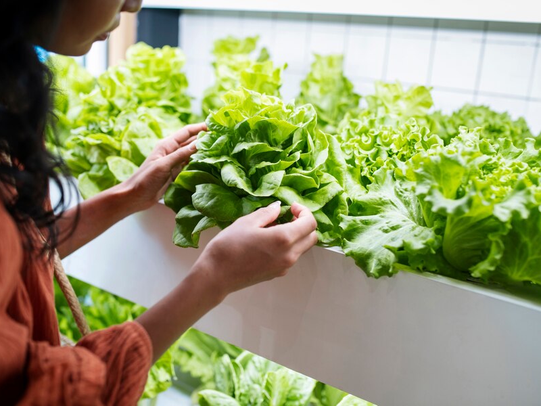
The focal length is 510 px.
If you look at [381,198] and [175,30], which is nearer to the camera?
[381,198]

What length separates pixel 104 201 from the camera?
105 centimetres

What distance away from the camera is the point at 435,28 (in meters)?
1.48

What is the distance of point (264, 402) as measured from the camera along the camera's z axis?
3.98 ft

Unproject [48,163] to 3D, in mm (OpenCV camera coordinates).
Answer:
(-270, -48, 620)

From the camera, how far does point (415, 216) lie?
0.84m

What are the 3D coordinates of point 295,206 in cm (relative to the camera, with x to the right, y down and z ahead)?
(4, 1, 79)

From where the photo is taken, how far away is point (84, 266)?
1352 millimetres

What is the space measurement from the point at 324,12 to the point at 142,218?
0.71m

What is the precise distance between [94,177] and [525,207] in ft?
3.18

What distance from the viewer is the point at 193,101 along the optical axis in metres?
2.03

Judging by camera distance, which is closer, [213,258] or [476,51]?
[213,258]

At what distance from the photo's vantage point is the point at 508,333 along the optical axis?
0.75 metres

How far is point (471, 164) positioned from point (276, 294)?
1.40 feet

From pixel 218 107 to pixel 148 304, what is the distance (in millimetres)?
595

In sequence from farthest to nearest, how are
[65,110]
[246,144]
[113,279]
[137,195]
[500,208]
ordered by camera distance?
[65,110]
[113,279]
[137,195]
[246,144]
[500,208]

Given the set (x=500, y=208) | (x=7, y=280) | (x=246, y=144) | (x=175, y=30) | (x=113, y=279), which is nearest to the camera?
(x=7, y=280)

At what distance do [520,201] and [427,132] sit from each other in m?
0.31

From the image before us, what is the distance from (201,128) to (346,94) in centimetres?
58

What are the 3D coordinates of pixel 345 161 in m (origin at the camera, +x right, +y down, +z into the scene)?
(0.14, -0.08, 0.95)

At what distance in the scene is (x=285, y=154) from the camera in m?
0.87

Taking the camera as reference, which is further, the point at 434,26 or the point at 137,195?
the point at 434,26

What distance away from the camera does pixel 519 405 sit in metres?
0.76
